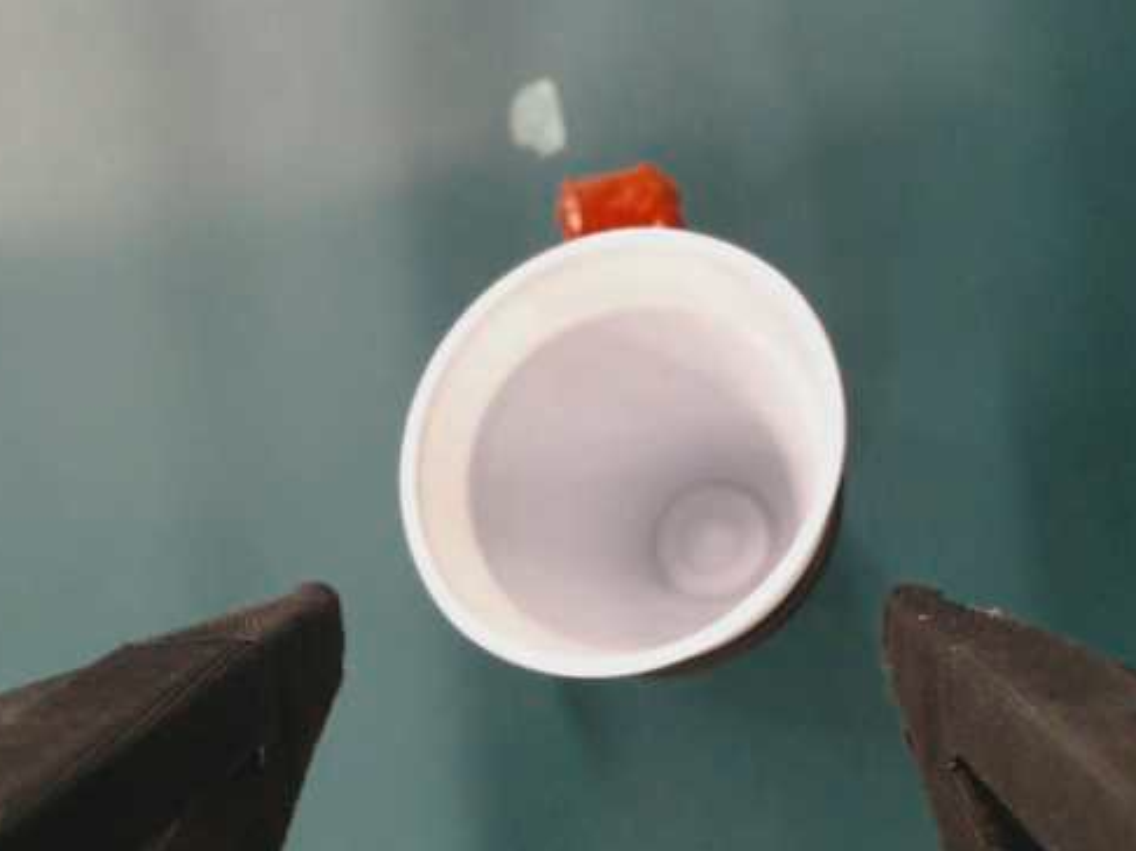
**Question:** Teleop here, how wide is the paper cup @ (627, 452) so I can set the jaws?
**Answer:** 0.075 meters

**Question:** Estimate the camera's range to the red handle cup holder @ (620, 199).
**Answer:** 0.268 meters

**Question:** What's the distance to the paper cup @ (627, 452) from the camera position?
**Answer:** 0.299 meters

